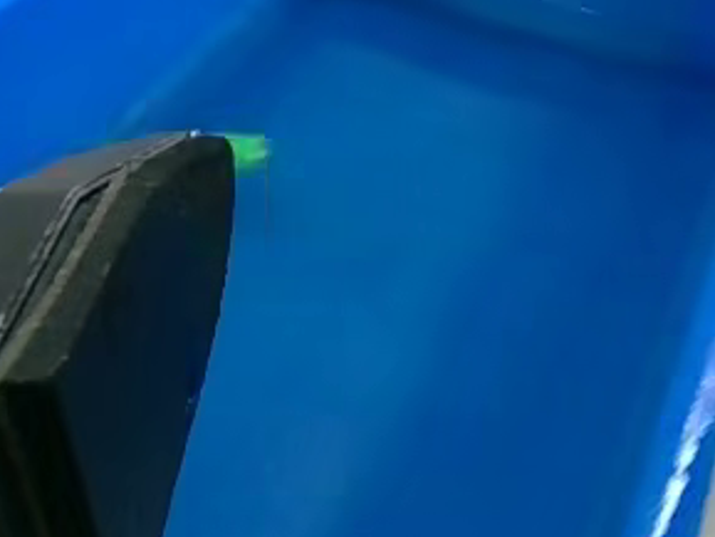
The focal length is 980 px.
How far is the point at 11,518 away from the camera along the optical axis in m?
0.063

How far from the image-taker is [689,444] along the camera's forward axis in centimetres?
15.6

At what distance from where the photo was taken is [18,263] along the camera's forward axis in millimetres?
68

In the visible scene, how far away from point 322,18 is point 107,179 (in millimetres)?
291

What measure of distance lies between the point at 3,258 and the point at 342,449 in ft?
0.530

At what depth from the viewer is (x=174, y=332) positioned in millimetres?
80

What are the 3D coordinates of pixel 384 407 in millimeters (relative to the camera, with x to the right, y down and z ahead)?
(7, 32, 231)

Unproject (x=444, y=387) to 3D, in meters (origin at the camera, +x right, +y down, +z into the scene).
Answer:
(0.021, 0.028, 0.232)

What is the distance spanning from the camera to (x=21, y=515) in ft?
0.211

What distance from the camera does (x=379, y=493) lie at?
0.701 feet

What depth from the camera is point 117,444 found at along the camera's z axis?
0.228 feet

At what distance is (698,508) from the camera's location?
148mm

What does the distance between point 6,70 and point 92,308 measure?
218 mm

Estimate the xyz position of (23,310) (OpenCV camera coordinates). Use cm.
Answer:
(-2.1, 0.3, 6.5)

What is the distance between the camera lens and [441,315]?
0.249 meters
